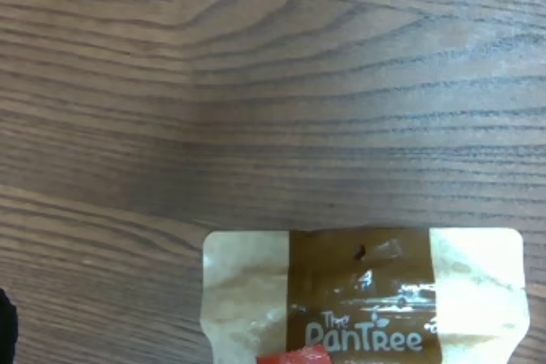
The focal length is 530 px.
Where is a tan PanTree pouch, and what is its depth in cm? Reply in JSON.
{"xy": [395, 294], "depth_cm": 24.8}
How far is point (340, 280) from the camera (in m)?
0.253
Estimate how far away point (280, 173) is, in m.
0.266
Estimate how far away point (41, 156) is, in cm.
27.9
